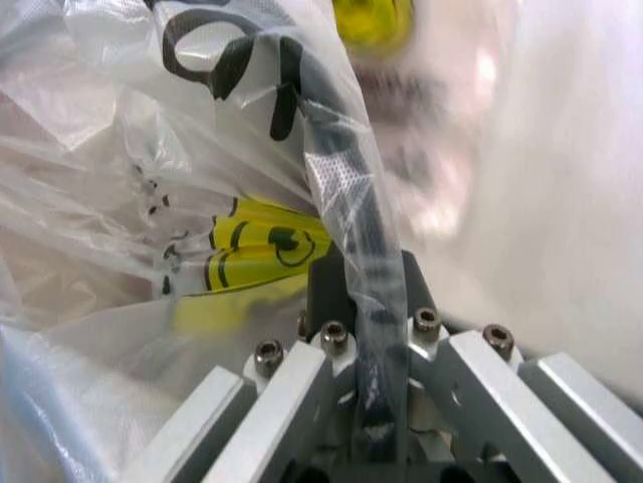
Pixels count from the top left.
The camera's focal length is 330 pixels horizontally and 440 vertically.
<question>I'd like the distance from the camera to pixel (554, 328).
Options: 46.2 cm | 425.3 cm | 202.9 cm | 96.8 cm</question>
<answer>46.2 cm</answer>
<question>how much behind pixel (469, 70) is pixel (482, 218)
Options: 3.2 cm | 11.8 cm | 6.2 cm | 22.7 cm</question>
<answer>11.8 cm</answer>
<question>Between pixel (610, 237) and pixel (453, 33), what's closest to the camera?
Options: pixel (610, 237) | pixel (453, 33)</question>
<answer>pixel (453, 33)</answer>
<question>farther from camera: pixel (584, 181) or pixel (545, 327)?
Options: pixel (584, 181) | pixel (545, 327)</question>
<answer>pixel (545, 327)</answer>
